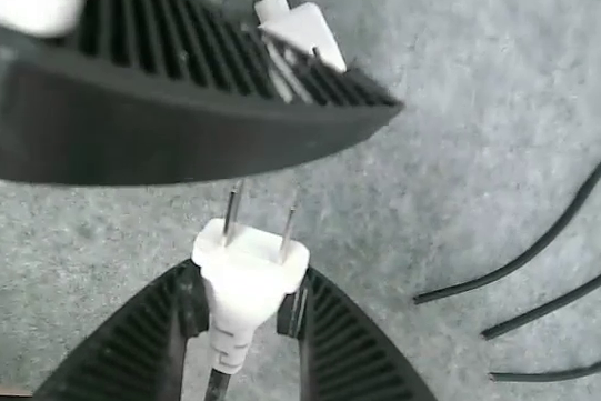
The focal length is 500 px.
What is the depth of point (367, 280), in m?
0.23
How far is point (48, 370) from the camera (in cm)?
20.9
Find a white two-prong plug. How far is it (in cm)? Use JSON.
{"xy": [250, 266], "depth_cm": 11.3}
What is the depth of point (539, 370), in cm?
26.2
